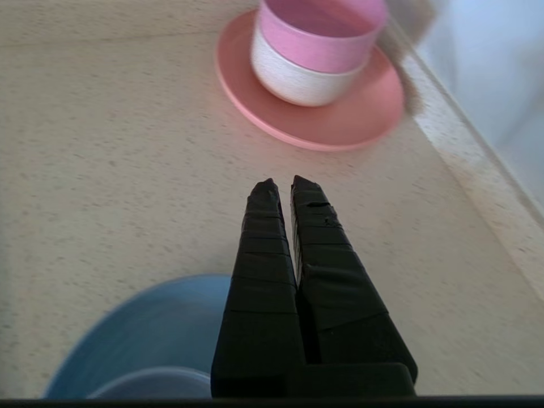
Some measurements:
Tell me how far into the scene the light-blue round plate located at (152, 334) sits, measured from the camera. Answer in millimetres. No need to be exact. Number only.
235
I'd like the distance from the camera to the pink-and-white bowl located at (311, 54). Answer in millimetres. No need to be exact. Number only.
315
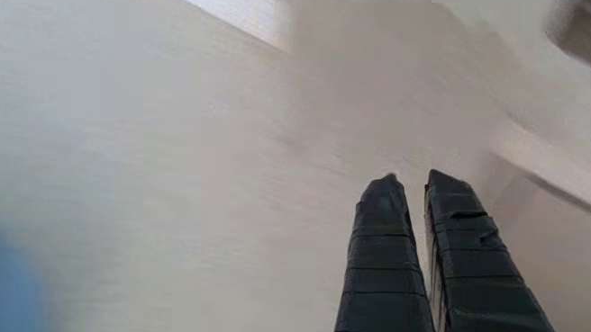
Tell me how far into the scene the pale counter located at (176, 264) sits, measured from the camera. Answer in millimetres. No need to be exact. Number only.
349
I'd like the distance from the camera to point (338, 48). Answer in millimetres. No need to be exact. Number only.
442
